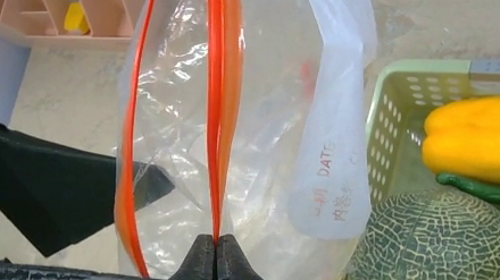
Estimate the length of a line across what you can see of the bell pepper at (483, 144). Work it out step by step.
True span ~ 6.3 cm
Edges: (480, 179), (489, 96)
Span in pixels = sqrt((489 - 480)**2 + (179 - 96)**2) = 83 px
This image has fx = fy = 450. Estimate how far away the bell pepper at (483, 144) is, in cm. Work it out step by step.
Distance from the camera = focal length * true span / span in pixels = 450 * 6.3 / 83 = 34.2 cm
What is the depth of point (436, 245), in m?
0.281
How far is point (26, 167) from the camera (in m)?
0.200
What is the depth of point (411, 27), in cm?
43.4
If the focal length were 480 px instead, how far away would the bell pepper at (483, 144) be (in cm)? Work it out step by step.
Distance from the camera = focal length * true span / span in pixels = 480 * 6.3 / 83 = 36.4 cm
